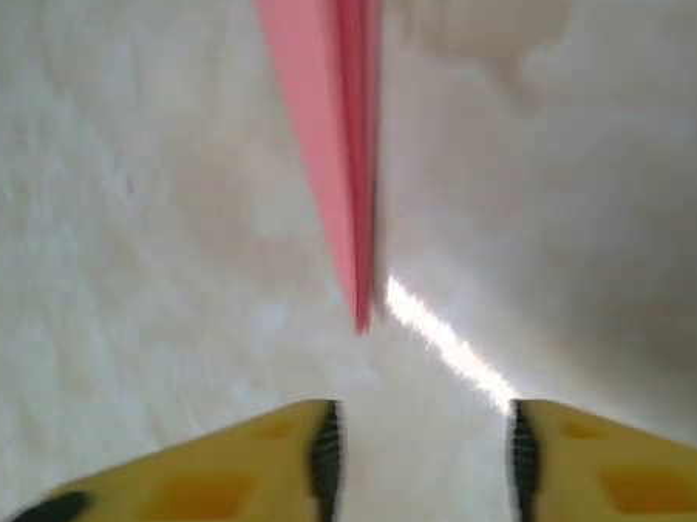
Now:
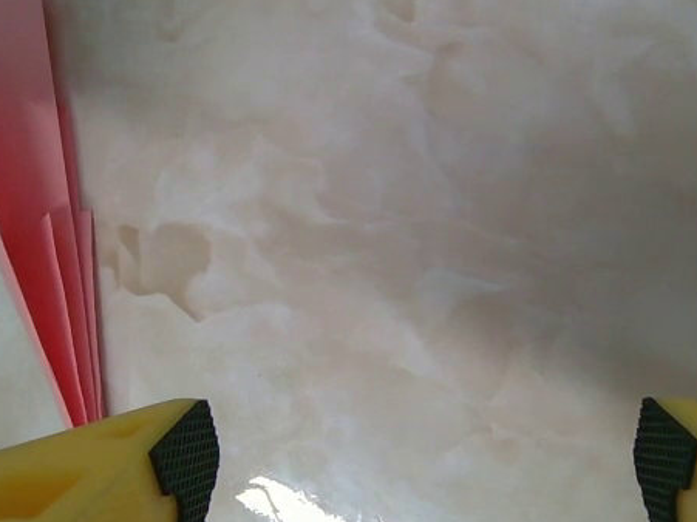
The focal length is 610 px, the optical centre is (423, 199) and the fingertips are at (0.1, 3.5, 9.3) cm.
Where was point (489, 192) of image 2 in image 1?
out of view
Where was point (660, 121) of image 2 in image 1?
out of view
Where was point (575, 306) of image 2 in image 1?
out of view
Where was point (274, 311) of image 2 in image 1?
[666, 126]
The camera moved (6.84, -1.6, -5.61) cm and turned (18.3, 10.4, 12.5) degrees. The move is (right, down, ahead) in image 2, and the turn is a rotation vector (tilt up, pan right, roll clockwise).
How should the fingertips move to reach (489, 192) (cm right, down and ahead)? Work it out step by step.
Same point in image 1: out of view, so can't triangulate
Depth ≈ 16.0 cm
Right of the camera = (x - centre x) * depth / focal length = (489 - 423) * 16.0 / 610 = 1.7 cm
Down from the camera = (y - centre y) * depth / focal length = (192 - 199) * 16.0 / 610 = -0.2 cm
From the fingertips = (right, down, depth) - fingertips = (1.7, -0.2, 16.0) - (0.1, 3.5, 9.3) = (1.6, -3.7, 6.7) cm
If I closed now, would that point be between the fingertips? no
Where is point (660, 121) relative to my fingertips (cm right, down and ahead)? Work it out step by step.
Same point in image 1: out of view, so can't triangulate
Depth ≈ 14.8 cm
Right of the camera = (x - centre x) * depth / focal length = (660 - 423) * 14.8 / 610 = 5.8 cm
Down from the camera = (y - centre y) * depth / focal length = (121 - 199) * 14.8 / 610 = -1.9 cm
From the fingertips = (right, down, depth) - fingertips = (5.8, -1.9, 14.8) - (0.1, 3.5, 9.3) = (5.7, -5.4, 5.5) cm
If I closed now, would that point be between the fingertips? no
